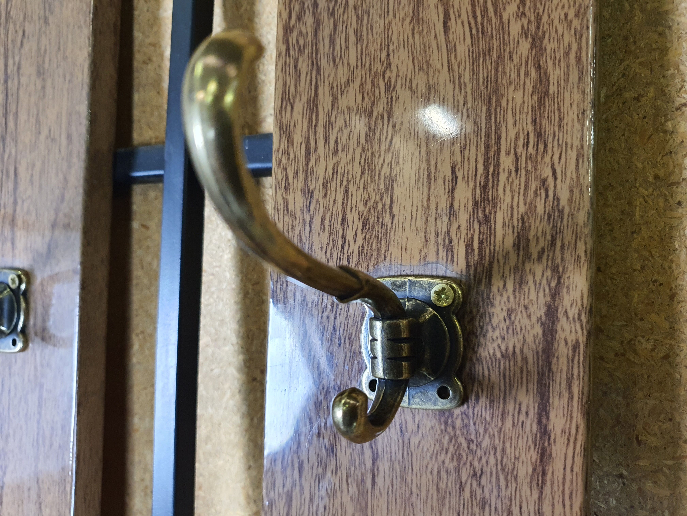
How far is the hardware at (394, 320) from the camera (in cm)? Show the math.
Edge pixels: (218, 33), (425, 409)
Physical size ≈ 10.2 cm
Size in the image = sqrt((425 - 218)^2 + (409 - 33)^2) = 429 px
Focal length ≈ 520 px
Distance = focal length * physical size / size in the image = 520 * 10.2 / 429 = 12.4 cm
